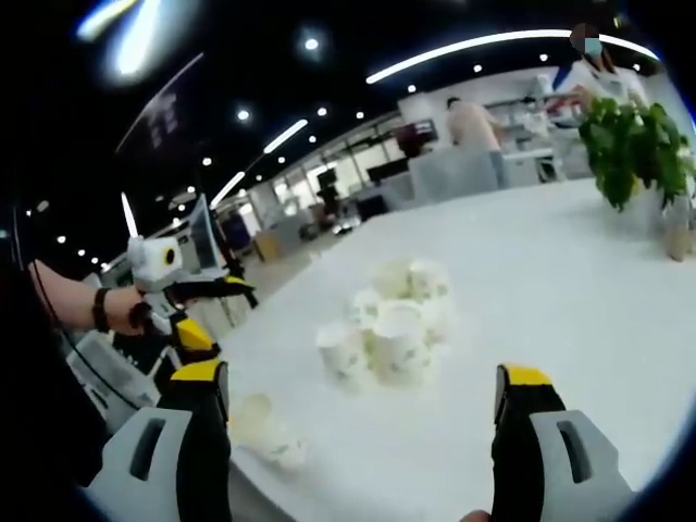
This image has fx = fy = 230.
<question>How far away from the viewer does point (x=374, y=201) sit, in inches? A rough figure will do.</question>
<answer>Maybe 177 in.</answer>
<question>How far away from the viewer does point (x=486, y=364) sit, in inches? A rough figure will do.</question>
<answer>Maybe 9 in.</answer>
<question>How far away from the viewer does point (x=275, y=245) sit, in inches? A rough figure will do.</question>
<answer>Maybe 201 in.</answer>
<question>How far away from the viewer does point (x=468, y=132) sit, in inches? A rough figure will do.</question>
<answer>Maybe 72 in.</answer>
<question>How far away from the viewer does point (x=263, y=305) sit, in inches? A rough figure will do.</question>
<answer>Maybe 27 in.</answer>
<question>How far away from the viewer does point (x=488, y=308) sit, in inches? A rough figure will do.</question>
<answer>Maybe 12 in.</answer>
